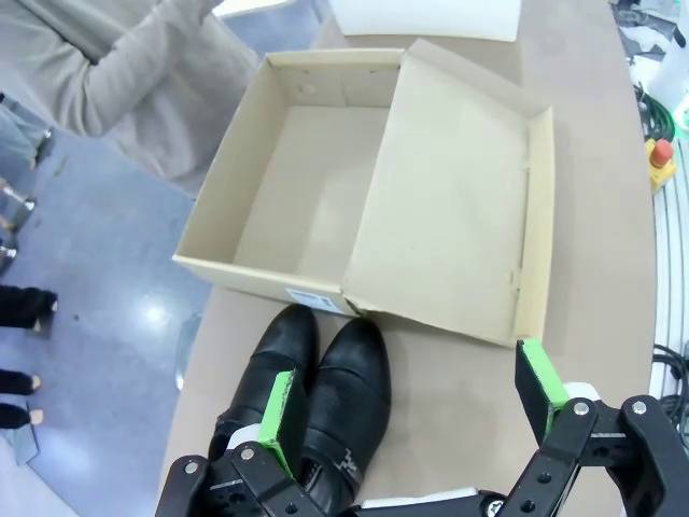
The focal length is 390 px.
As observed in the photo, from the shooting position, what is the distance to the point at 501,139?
47.4cm

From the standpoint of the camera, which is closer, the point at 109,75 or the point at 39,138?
the point at 109,75

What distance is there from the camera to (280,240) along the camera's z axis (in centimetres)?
53.5

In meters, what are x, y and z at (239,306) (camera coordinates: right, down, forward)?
(-0.146, 0.057, 0.521)

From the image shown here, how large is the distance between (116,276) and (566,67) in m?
2.052

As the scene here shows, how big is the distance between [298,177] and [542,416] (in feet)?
1.695

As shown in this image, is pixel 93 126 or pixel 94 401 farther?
pixel 94 401

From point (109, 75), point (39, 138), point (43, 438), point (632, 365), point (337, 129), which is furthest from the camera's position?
point (39, 138)

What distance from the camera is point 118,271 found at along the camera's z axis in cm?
179.9

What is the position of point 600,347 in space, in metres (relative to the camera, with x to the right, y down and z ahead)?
(0.303, 0.098, 0.390)

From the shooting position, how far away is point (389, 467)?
406mm

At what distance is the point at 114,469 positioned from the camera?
1.450 m

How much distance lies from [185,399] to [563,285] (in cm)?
51.9

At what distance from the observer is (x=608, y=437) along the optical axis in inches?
2.87

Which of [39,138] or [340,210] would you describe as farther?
[39,138]

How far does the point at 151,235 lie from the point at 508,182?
1.795 m

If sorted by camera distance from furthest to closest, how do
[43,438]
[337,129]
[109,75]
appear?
[43,438], [337,129], [109,75]

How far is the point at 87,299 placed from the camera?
1811mm

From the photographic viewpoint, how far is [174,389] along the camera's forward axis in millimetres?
1499

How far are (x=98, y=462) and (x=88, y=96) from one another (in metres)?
1.835

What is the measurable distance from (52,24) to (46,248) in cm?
236.7

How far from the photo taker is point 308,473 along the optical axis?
35.6 cm

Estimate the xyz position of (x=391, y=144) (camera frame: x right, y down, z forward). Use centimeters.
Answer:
(4.9, -13.0, 40.9)
